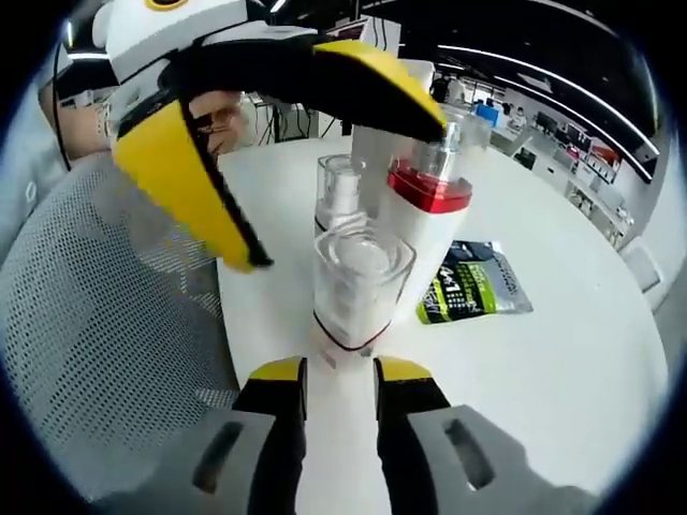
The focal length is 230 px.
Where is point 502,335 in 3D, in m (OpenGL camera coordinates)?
(0.159, -0.078, -0.172)

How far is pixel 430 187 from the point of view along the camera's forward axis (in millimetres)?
92

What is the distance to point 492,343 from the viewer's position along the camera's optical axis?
16.6 cm

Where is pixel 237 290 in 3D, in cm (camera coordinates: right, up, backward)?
(-9.7, -3.1, -19.4)

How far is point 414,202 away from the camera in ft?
0.320

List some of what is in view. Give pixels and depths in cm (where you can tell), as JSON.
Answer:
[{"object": "red collar", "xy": [432, 204], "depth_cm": 9.3}, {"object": "clear-capped bottle", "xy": [357, 284]}, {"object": "mesh chair", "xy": [97, 322]}, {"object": "small spray bottle", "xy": [340, 193], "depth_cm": 11.8}, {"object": "white desk", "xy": [558, 354]}]

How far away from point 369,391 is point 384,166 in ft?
0.491

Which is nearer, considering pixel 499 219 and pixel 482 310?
pixel 482 310

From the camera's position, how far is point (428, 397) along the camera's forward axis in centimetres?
6.9

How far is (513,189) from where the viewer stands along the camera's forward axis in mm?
457

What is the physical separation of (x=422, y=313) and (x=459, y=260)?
96 mm

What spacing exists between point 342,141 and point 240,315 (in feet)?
1.670

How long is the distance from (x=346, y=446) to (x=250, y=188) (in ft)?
1.160

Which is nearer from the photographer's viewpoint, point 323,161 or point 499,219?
point 323,161

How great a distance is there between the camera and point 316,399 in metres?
0.134

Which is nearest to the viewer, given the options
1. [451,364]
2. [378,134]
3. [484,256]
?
[378,134]

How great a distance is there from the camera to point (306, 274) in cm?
21.4

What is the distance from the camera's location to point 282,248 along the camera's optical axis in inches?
9.32
